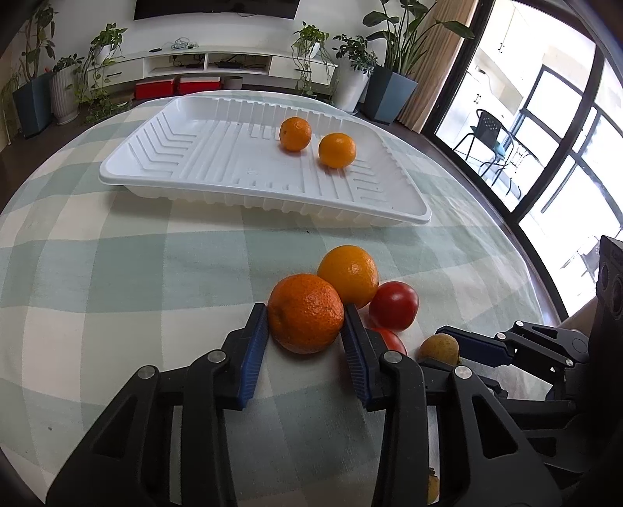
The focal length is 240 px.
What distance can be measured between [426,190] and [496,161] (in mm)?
2639

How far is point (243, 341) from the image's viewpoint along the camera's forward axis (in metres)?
0.086

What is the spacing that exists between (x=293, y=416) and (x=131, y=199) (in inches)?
7.28

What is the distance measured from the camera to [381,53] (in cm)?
158.0

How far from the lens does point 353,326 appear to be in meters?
0.100

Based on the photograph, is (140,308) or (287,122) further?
(287,122)

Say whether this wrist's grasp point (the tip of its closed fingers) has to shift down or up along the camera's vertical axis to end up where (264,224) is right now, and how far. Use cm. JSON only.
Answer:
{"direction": "up", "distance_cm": 5.3}

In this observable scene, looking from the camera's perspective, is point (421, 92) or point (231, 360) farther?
point (421, 92)

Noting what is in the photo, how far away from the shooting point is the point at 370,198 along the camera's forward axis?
0.746ft

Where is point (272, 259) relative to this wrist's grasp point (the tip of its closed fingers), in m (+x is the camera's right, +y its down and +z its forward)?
(-0.020, -0.029, 0.022)

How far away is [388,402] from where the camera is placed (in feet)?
0.206

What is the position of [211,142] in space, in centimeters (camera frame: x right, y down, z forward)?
(-10.0, -11.6, 22.7)

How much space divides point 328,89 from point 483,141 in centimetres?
172.9

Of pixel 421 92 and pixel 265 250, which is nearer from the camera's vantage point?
pixel 265 250

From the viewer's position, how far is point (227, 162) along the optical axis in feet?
0.683

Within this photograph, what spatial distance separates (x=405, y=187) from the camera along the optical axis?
220 millimetres

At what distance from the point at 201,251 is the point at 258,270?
0.127ft

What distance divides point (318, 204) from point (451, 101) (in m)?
2.825

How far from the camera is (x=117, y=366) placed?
0.279 feet

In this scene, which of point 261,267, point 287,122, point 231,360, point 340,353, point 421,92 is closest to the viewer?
point 231,360

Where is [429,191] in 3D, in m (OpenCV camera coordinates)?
(0.167, -0.077, 0.282)

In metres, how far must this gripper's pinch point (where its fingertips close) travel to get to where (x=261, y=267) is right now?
0.039

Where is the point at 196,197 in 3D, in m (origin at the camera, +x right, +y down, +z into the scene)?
(-0.075, -0.037, 0.155)

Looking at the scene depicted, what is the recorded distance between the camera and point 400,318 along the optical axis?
0.411ft

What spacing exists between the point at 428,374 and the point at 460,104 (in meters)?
3.059

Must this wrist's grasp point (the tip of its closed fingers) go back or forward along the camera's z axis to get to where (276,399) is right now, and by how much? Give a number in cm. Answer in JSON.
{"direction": "back", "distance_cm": 2.9}

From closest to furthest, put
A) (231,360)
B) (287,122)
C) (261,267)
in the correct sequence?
(231,360) → (261,267) → (287,122)
